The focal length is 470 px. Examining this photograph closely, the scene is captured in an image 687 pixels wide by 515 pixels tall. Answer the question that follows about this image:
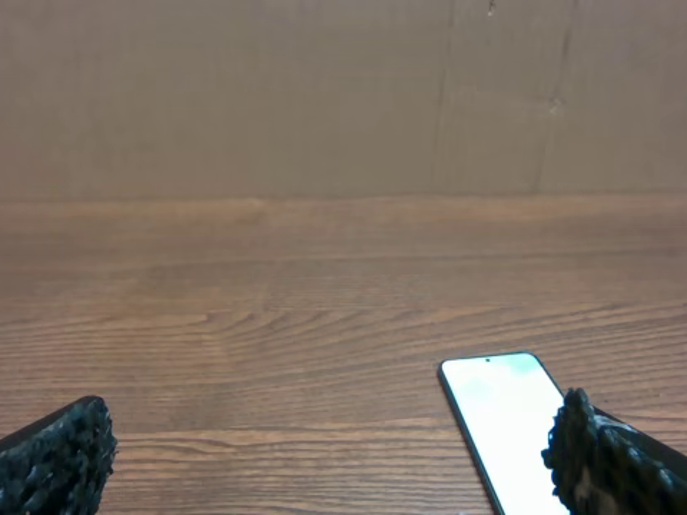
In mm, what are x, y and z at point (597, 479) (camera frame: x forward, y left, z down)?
(84, -46, 40)

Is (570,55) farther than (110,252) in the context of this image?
Yes

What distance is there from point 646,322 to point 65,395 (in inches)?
18.04

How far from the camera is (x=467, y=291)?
43.2 centimetres

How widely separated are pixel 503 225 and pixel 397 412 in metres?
0.323

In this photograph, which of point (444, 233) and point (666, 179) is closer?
point (444, 233)

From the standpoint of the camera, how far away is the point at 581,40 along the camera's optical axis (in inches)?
21.83

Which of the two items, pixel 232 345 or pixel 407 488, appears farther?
pixel 232 345

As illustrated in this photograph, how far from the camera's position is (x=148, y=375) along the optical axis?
0.335 meters

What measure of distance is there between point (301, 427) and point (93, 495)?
0.219 metres

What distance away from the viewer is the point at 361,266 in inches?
18.44

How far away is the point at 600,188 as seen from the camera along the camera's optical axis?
64.7 cm

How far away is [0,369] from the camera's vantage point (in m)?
0.338

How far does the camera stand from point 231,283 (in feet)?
1.436

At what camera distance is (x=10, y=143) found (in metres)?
0.564

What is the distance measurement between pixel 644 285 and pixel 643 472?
44.3 cm

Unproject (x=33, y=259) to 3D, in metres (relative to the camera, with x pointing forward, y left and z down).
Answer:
(0.474, 0.320, 0.002)

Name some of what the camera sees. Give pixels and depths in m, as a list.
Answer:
- phone (503,421): 0.293 m
- brown cardboard wall (309,86): 0.557 m
